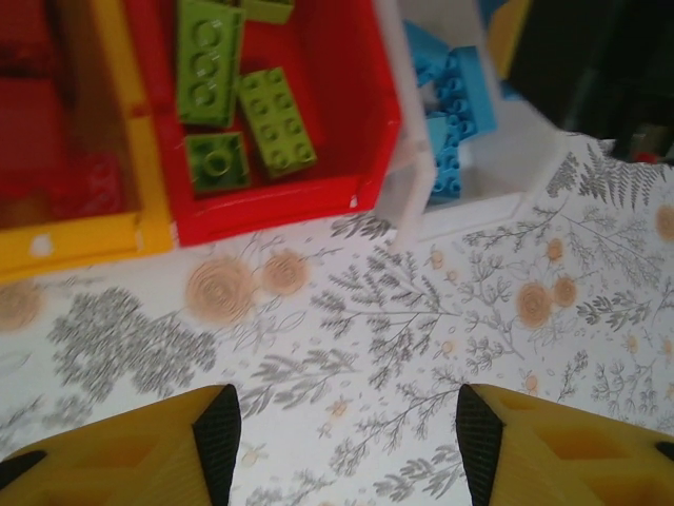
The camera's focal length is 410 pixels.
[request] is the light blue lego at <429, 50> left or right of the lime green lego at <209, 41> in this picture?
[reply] right
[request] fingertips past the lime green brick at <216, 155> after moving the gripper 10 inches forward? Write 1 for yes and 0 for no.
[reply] 1
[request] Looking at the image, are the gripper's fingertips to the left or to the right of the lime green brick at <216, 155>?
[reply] right
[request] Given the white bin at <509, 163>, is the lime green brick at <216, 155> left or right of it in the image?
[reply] left
